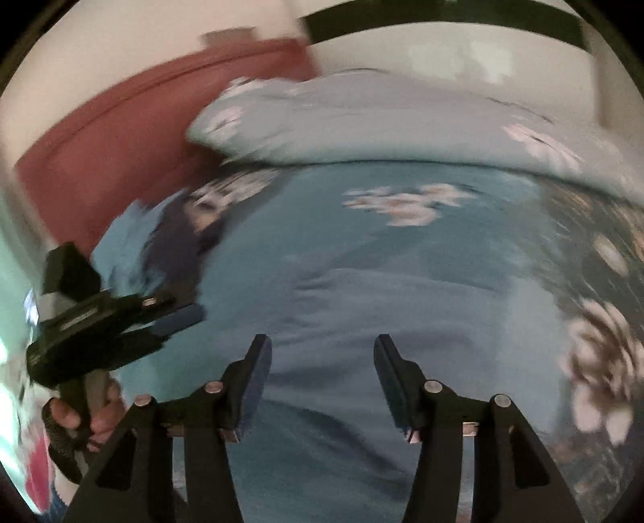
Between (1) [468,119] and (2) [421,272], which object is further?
(1) [468,119]

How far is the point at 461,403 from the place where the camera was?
69mm

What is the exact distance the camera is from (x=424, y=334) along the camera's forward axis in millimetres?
213

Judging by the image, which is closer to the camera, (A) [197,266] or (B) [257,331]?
(B) [257,331]

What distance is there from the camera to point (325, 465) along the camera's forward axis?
0.507 ft

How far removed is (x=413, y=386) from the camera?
8.0 centimetres

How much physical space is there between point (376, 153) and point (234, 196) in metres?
0.40

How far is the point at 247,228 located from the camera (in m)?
0.47

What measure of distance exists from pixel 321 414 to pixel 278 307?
0.14m

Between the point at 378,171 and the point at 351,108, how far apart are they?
18.17 inches

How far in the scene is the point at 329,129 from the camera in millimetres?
611

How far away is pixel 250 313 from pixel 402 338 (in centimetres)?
18.5

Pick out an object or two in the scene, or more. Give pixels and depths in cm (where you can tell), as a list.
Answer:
- red headboard (120, 133)
- pale flowered quilt (403, 120): 53.5 cm
- teal floral bedspread (362, 225): 37.1 cm
- light blue knitted garment (403, 305): 24.4 cm

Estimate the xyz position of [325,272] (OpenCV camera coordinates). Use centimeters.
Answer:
(0.6, -0.7, 31.7)

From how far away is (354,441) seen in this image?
0.535 feet

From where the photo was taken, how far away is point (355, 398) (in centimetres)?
19.1

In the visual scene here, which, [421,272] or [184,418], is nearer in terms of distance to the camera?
[184,418]

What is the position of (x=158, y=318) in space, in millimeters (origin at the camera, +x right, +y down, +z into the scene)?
(-142, 36, 181)
